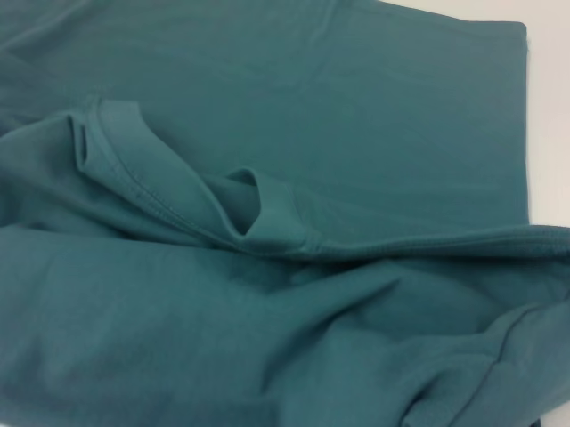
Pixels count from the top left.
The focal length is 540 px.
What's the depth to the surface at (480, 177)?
The surface at (480, 177) sits about 34.2cm away.
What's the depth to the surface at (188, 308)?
The surface at (188, 308) sits about 24.5cm away.
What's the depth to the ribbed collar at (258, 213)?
The ribbed collar at (258, 213) sits about 29.2cm away.
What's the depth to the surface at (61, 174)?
The surface at (61, 174) sits about 29.8cm away.
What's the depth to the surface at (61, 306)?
The surface at (61, 306) sits about 24.3cm away.
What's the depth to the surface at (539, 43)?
The surface at (539, 43) sits about 47.2cm away.
